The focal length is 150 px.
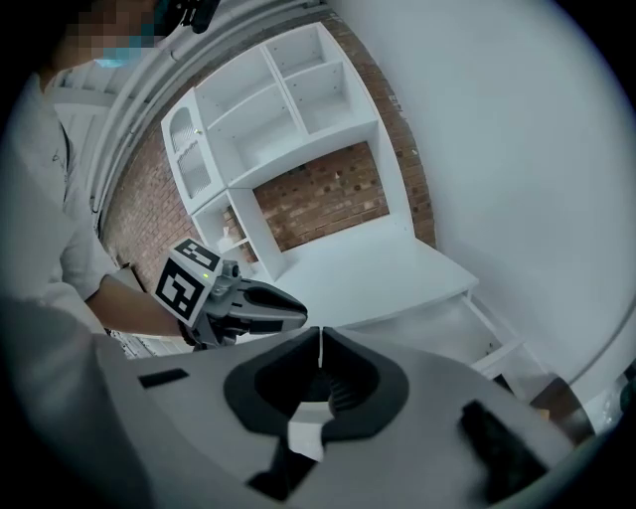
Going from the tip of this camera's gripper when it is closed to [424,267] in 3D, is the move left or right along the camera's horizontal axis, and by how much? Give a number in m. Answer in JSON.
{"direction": "right", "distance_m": 0.320}

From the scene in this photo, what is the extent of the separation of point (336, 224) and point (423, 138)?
714 millimetres

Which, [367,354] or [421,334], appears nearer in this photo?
[367,354]

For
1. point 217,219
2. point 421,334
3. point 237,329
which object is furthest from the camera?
point 217,219

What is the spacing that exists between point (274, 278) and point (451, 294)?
0.717 meters

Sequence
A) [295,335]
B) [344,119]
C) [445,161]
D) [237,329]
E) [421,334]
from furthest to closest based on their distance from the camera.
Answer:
[344,119] > [445,161] > [421,334] > [237,329] > [295,335]

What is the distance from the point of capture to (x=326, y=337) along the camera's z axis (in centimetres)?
9.5

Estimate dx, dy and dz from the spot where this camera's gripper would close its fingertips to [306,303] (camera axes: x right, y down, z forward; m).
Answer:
(-0.037, 0.111, 0.371)

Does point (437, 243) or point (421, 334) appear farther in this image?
point (437, 243)

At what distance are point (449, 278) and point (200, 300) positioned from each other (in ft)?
1.601

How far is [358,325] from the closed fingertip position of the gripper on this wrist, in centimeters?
26.8

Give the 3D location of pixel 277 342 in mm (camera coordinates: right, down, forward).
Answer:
(-25, 53, 80)

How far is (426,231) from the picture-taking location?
2.888 ft

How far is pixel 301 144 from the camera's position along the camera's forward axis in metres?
0.501

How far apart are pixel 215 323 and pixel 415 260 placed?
1.743 feet

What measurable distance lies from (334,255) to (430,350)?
0.547m

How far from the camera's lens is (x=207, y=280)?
12.2 centimetres

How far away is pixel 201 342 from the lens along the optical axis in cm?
14.0

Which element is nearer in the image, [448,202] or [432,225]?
[448,202]

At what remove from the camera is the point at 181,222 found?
1003 millimetres

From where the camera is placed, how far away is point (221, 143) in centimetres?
57.5

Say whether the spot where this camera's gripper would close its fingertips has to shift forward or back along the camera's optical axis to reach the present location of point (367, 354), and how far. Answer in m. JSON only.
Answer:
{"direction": "back", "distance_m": 0.040}

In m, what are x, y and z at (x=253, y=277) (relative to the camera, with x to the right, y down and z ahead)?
(-0.423, 0.153, 0.905)

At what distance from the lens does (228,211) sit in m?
0.928

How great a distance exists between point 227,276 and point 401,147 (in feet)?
3.431

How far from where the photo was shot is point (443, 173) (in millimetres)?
577

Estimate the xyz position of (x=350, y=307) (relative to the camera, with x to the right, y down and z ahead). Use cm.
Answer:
(8.0, 14.3, 38.2)
